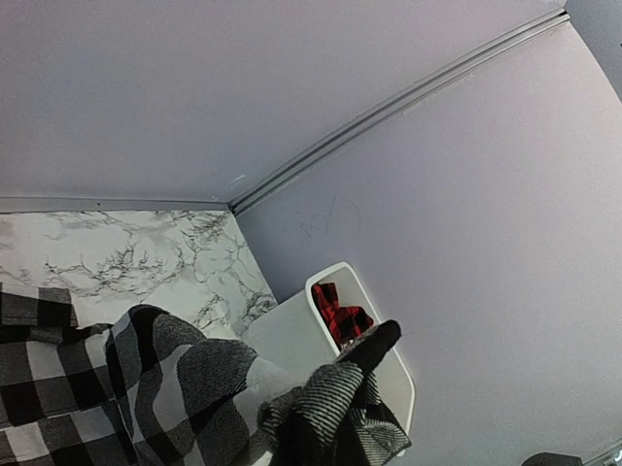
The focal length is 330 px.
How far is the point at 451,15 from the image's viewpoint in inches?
16.49

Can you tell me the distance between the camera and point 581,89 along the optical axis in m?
0.512

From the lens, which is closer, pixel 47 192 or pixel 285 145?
pixel 47 192

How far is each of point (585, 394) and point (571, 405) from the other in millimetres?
42

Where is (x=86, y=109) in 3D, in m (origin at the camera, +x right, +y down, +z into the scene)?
(-0.243, -0.137, 0.268)

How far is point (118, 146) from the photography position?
0.357 meters

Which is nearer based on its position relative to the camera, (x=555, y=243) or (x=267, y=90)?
(x=267, y=90)

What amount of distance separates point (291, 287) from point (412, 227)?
317 millimetres

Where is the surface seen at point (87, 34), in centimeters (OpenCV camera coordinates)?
(-19.4, -17.4, 19.3)

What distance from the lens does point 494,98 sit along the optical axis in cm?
59.2

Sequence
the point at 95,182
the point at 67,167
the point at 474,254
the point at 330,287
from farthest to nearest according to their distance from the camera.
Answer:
1. the point at 330,287
2. the point at 474,254
3. the point at 95,182
4. the point at 67,167

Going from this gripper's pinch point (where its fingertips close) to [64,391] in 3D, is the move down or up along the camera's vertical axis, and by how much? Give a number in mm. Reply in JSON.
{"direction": "down", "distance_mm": 96}

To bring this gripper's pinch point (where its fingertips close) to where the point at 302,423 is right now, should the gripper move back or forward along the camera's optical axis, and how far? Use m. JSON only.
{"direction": "back", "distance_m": 0.019}

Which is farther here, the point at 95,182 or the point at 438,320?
the point at 438,320

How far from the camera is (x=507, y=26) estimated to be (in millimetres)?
514

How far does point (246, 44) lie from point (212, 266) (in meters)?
0.395

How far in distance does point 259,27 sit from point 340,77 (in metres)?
0.211

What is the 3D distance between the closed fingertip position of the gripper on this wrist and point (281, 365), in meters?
0.450

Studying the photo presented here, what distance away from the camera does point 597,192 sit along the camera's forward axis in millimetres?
522

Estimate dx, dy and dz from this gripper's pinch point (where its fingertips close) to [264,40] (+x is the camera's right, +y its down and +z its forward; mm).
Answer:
(-61, -282, 234)

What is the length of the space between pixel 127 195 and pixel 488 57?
0.765 m

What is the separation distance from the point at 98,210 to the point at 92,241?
0.060 meters

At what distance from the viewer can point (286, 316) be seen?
49.9 cm

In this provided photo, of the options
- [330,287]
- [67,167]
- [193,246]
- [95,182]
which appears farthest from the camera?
[330,287]

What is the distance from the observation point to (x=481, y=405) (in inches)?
24.93

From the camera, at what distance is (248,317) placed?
1.968 ft

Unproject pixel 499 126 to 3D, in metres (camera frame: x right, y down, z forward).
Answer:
(0.386, -0.239, 0.595)
